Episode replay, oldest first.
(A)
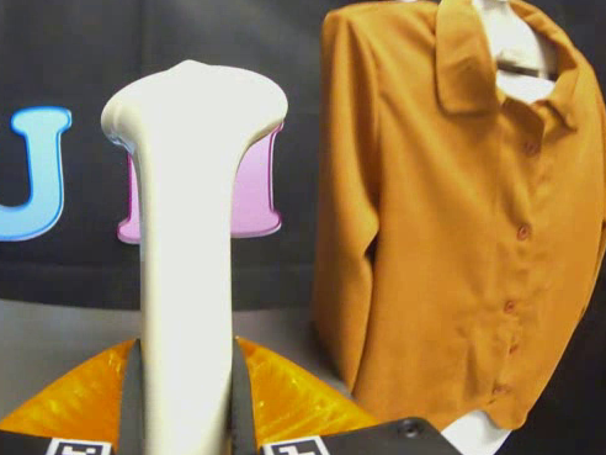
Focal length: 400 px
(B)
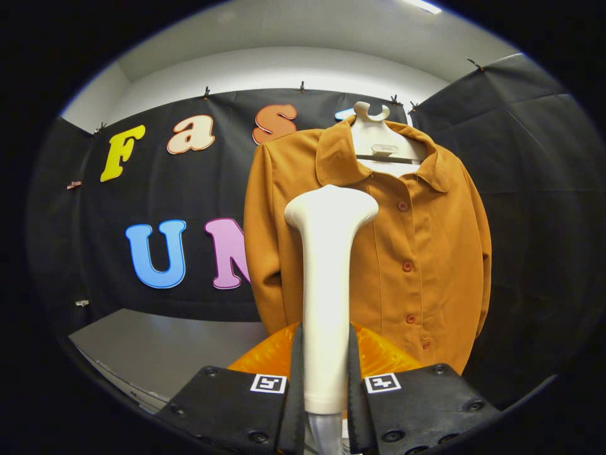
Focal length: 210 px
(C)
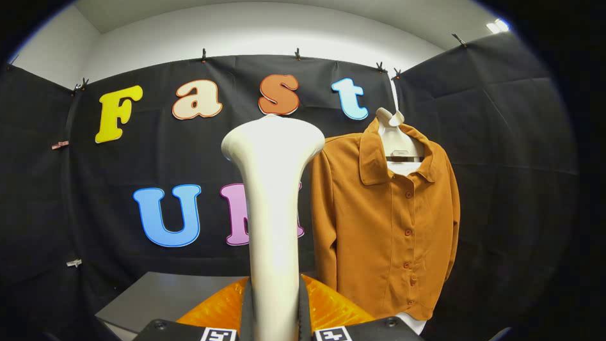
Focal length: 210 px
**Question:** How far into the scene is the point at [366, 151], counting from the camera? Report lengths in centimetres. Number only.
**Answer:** 44.4

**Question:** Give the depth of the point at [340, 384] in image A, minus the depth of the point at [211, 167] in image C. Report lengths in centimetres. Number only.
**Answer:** -46.8

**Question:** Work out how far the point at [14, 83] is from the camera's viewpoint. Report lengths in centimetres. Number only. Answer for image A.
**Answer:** 61.0

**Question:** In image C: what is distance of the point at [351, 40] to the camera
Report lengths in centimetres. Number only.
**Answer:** 122.0

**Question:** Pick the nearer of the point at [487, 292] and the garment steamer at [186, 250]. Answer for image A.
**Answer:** garment steamer at [186, 250]

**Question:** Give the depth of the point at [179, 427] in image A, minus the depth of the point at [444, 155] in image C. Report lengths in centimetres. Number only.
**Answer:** -41.4

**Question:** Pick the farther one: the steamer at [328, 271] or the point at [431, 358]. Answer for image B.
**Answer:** point at [431, 358]

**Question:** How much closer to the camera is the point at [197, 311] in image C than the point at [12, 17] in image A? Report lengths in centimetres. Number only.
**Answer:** 48.4

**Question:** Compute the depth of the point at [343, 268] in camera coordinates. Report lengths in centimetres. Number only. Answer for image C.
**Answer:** 39.2

